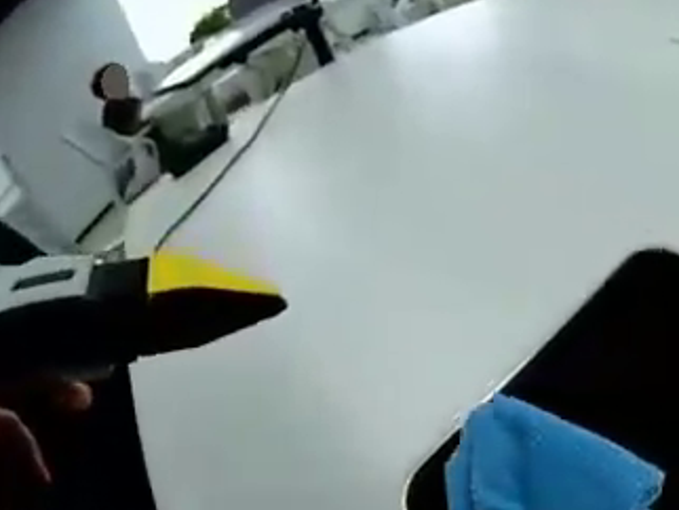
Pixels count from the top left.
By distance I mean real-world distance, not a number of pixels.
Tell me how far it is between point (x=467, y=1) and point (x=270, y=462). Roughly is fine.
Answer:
4713 millimeters
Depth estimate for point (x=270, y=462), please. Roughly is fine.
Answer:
184 millimeters
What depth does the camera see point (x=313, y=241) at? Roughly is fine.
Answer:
293 millimeters
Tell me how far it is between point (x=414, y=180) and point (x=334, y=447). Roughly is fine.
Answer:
183 millimeters
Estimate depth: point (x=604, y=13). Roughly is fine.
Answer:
455 millimeters
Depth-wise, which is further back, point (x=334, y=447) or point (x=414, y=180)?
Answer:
point (x=414, y=180)
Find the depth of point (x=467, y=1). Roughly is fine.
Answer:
3887 millimeters
